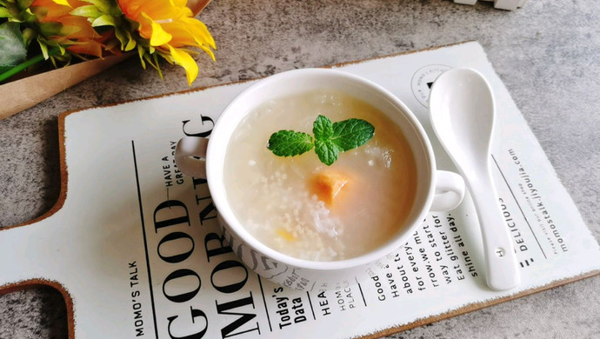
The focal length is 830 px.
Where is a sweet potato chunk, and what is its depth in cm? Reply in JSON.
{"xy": [328, 186], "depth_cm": 43.0}
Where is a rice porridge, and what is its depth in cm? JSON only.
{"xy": [317, 188], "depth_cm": 43.1}
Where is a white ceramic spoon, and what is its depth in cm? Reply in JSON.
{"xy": [473, 161], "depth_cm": 49.5}
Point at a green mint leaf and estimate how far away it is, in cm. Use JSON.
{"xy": [290, 142], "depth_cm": 43.1}
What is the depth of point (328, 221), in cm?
42.6
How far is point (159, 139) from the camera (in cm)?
50.1
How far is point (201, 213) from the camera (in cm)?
47.8
